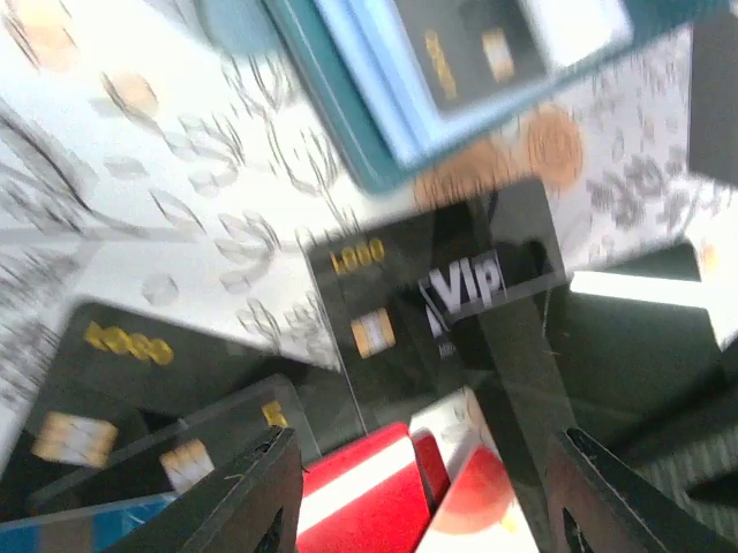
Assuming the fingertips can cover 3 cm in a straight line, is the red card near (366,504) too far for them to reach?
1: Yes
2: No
1
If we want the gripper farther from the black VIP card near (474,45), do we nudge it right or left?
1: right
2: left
2
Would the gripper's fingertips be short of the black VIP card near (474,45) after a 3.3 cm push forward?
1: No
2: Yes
2
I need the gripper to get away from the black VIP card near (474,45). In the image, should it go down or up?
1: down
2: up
1
